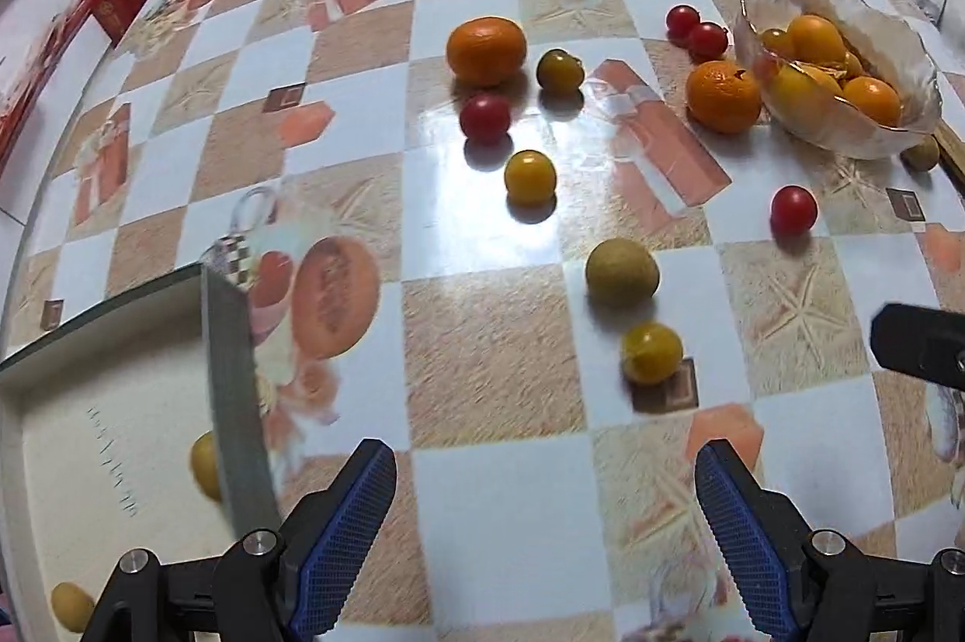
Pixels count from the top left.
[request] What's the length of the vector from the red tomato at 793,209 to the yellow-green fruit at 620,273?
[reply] 86 mm
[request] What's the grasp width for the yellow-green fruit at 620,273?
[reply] 26 mm
